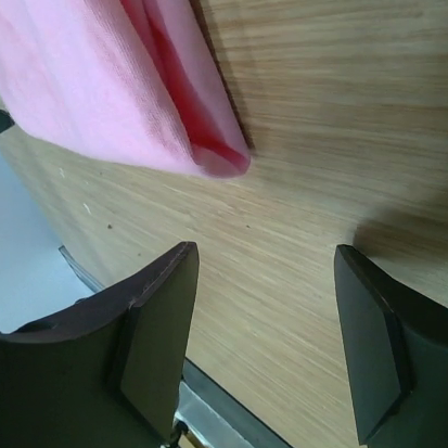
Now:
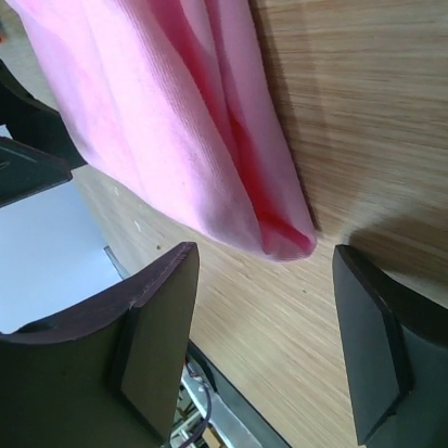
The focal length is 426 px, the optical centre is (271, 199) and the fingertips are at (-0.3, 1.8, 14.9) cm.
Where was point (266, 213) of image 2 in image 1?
[197, 131]
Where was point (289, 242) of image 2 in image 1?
[221, 159]
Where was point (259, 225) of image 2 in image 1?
[191, 140]
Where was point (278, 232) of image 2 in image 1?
[210, 149]
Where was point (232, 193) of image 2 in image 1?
[156, 97]
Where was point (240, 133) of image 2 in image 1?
[162, 43]
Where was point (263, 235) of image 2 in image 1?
[192, 148]
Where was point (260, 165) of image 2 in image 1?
[184, 75]
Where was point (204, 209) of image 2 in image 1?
[131, 123]
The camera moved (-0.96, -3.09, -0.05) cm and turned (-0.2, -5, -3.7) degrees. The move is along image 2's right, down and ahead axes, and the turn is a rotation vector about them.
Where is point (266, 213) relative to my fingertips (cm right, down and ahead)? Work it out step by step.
Same point in image 1: (197, 131)
Lens distortion: small
Without the rotation = (197, 131) rotated by (0.2, 5, 3.7) degrees = (239, 127)
Shift in y = 127 - 213 = -86 px
Pixels from centre = 127 - 199 = -72 px
Depth = (focal length * move down - pixels from centre * move ahead) / shift = (426 * (-3.09) - (-72) * (-0.05)) / (-86) = (-1316.34 - 3.6) / (-86) = -1319.94 / (-86) = 15.3 cm
Right of the camera = (x - centre x) * depth / focal length = (266 - 271) * 15.3 / 426 = -0.2 cm
Down from the camera = (y - centre y) * depth / focal length = (213 - 199) * 15.3 / 426 = 0.5 cm
Offset = (right, down, depth) - fingertips = (-0.2, 0.5, 15.3) - (-0.3, 1.8, 14.9) = (0.1, -1.3, 0.4) cm
Would closing now pinch that exact spot? maybe
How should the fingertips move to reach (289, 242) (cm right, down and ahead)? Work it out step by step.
Same point in image 1: (221, 159)
Lens distortion: small
Without the rotation = (221, 159) rotated by (0.2, 5, 3.7) degrees = (261, 156)
Shift in y = 156 - 242 = -86 px
Pixels from centre = 156 - 199 = -43 px
Depth = (focal length * move down - pixels from centre * move ahead) / shift = (426 * (-3.09) - (-43) * (-0.05)) / (-86) = (-1316.34 - 2.15) / (-86) = -1318.49 / (-86) = 15.3 cm
Right of the camera = (x - centre x) * depth / focal length = (289 - 271) * 15.3 / 426 = 0.6 cm
Down from the camera = (y - centre y) * depth / focal length = (242 - 199) * 15.3 / 426 = 1.5 cm
Offset = (right, down, depth) - fingertips = (0.6, 1.5, 15.3) - (-0.3, 1.8, 14.9) = (0.9, -0.3, 0.4) cm
Would closing now pinch that exact spot? yes
